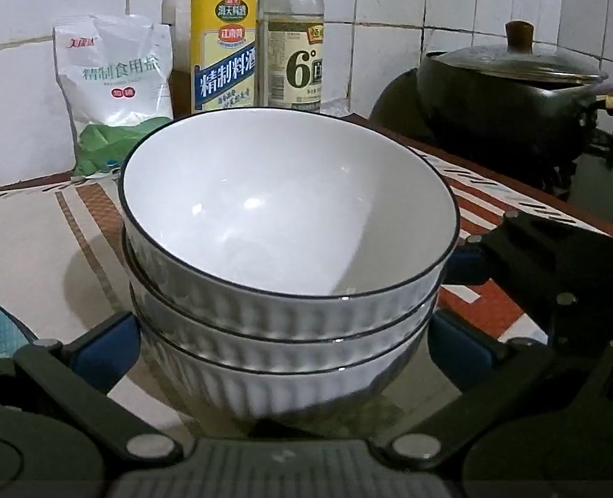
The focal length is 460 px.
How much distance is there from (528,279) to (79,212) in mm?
306

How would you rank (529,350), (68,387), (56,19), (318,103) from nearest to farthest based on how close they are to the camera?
(68,387)
(529,350)
(56,19)
(318,103)

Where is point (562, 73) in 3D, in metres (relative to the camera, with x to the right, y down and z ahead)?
(0.300, -0.194, 0.436)

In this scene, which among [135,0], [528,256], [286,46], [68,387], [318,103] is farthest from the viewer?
[318,103]

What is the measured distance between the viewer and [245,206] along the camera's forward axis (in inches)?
8.13

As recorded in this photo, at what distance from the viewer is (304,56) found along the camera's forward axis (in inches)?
17.13

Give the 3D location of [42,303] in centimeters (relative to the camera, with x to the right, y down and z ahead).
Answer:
(-14.8, 3.4, 22.6)

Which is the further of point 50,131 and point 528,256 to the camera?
point 50,131

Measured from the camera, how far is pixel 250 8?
0.384 metres

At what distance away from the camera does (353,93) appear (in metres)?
0.596

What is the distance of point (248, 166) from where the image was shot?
20.3 centimetres

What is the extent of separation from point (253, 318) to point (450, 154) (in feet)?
1.430

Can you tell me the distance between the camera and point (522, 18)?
31.39 inches

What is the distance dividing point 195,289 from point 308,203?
10.4 centimetres

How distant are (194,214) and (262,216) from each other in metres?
0.033

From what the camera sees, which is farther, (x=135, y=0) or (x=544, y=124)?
(x=544, y=124)

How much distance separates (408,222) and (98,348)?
0.130 metres

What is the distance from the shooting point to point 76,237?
0.943 ft

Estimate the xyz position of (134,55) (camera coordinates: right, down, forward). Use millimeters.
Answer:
(-158, -177, 368)

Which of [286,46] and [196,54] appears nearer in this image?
[196,54]

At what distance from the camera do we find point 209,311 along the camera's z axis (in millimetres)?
119

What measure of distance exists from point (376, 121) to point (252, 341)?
1.838 ft

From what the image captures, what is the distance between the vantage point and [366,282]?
0.201 metres
